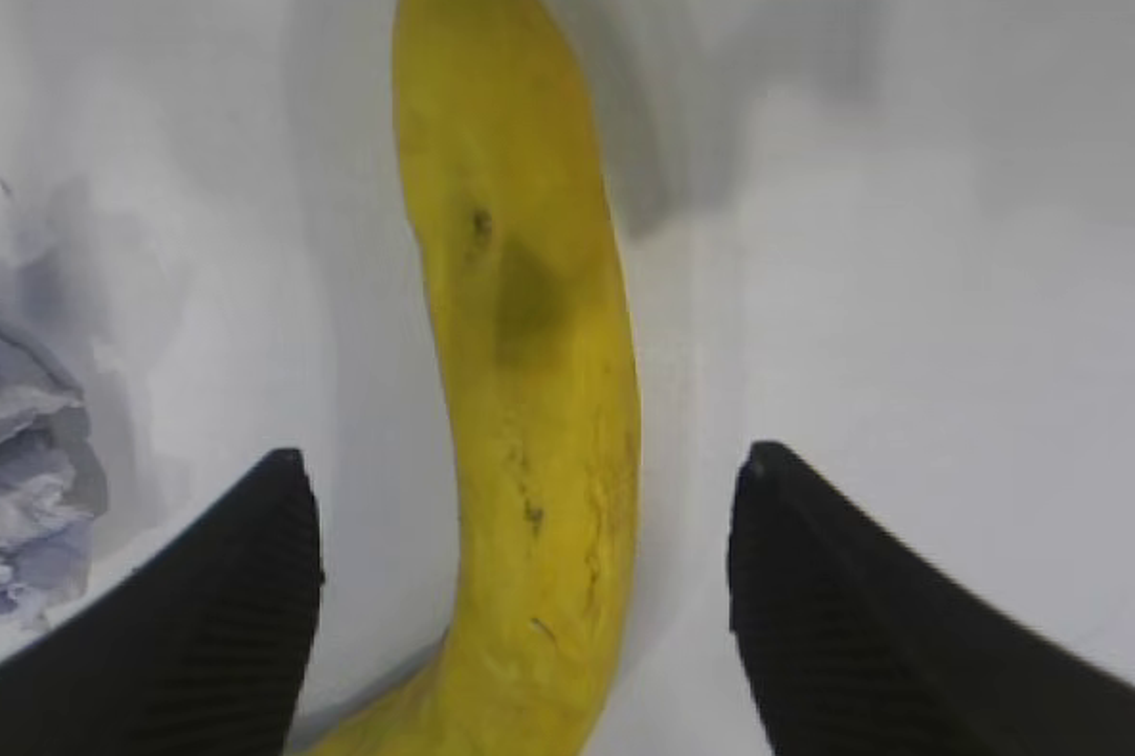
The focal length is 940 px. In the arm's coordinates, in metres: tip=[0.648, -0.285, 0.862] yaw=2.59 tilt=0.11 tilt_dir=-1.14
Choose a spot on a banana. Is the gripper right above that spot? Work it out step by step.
Banana: at (494, 129)
Spot straight below the gripper: (530, 370)
Offset right in the image: about -0.006 m
Offset up in the image: about 0.036 m
Image right, in the arm's axes = (cos(yaw), sin(yaw)) = (cos(2.59), sin(2.59)) = (-0.852, 0.524)
Image up, in the arm's axes = (-sin(yaw), cos(yaw)) = (-0.524, -0.852)
Move = offset right * image right + offset up * image up = -0.006 * (-0.852, 0.524) + 0.036 * (-0.524, -0.852) = (-0.014, -0.034) m
New position = tip + move = (0.648, -0.285) + (-0.014, -0.034) = (0.634, -0.319) m
Length of the move = sqrt((-0.014)^2 + (-0.034)^2) = 0.037 m
Lined up (within 0.02 m)? 0.037 >= 0.02, so no
